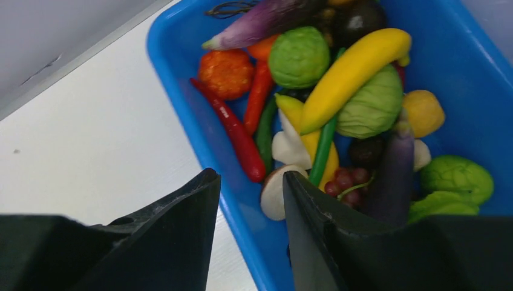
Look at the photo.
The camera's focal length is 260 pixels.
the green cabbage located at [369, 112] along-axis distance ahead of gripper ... 5.0 inches
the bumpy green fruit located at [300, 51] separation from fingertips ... 7.2 inches
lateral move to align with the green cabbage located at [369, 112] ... 5.0 inches right
